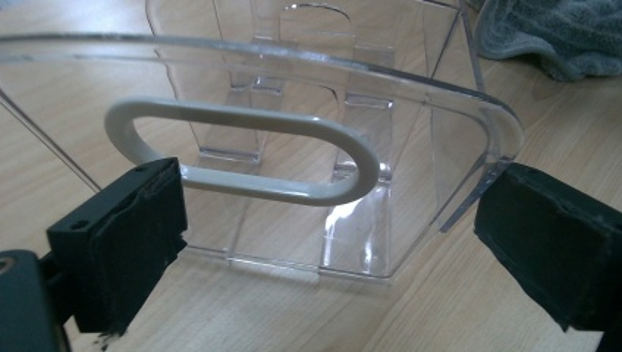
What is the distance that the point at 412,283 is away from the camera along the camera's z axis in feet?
0.62

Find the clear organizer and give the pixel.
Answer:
[308,94]

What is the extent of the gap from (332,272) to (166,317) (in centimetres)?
9.7

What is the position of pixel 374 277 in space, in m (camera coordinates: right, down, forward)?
(0.038, 0.061, 0.190)

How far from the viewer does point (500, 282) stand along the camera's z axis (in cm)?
18.9

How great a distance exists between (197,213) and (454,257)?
6.62 inches

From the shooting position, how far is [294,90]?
286 millimetres

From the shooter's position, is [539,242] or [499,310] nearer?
[539,242]

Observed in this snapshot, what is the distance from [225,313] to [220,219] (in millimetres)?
60

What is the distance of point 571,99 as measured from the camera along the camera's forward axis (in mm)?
279

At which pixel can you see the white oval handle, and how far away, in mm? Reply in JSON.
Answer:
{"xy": [242, 150], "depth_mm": 245}

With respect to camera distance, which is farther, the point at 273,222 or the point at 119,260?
the point at 273,222

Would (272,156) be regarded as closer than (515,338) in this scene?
No

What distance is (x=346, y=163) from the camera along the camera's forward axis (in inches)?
9.37

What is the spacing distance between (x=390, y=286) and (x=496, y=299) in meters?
0.06

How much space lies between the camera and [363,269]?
19.3 cm

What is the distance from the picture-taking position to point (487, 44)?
308 mm

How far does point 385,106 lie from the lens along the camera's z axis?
27.4cm

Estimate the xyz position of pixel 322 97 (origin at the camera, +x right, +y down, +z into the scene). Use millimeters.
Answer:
(10, -70, 281)
